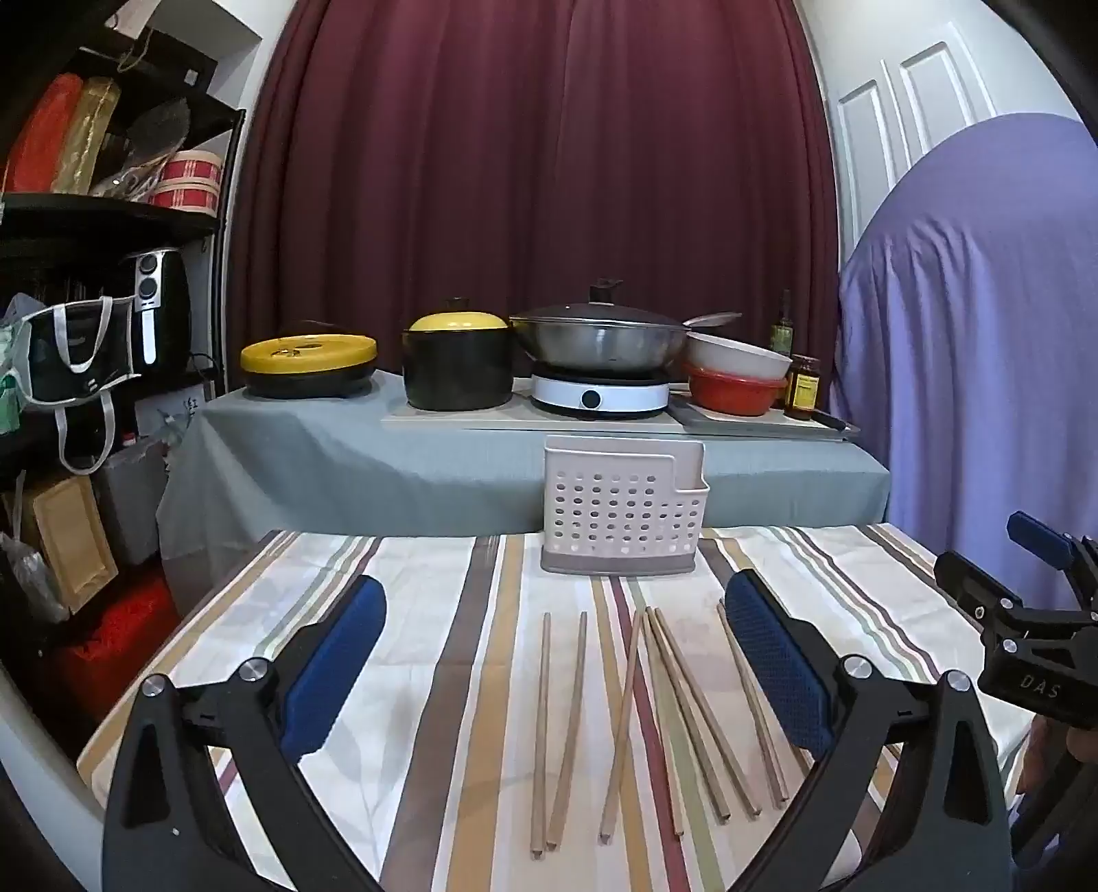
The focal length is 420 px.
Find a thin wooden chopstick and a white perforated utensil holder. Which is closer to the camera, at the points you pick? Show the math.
Thin wooden chopstick: at (562, 797), depth ≈ 20.6 cm
White perforated utensil holder: at (623, 503), depth ≈ 44.4 cm
Compare the depths: 20.6 < 44.4
Answer: thin wooden chopstick
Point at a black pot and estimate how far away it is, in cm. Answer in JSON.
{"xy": [459, 351], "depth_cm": 68.5}
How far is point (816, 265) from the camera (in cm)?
84.6
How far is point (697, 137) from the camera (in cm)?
86.5
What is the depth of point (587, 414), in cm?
69.7
